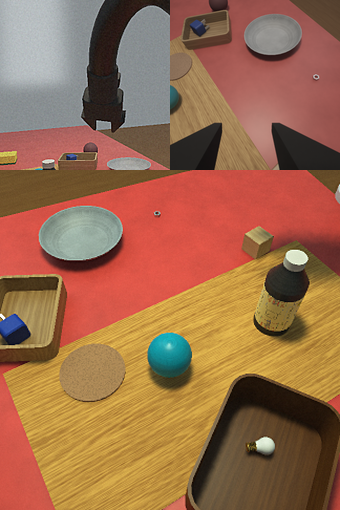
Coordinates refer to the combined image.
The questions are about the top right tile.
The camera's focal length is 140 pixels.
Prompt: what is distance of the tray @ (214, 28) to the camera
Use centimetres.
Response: 48.3 cm.

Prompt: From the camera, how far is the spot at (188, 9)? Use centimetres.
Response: The camera is 55.9 cm from the spot at (188, 9).

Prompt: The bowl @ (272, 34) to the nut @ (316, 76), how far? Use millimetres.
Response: I get 184 mm.

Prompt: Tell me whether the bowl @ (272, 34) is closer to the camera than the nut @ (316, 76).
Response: No.

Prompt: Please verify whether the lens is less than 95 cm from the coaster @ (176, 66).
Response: Yes.

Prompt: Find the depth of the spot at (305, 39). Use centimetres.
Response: I'd estimate 43.0 cm.

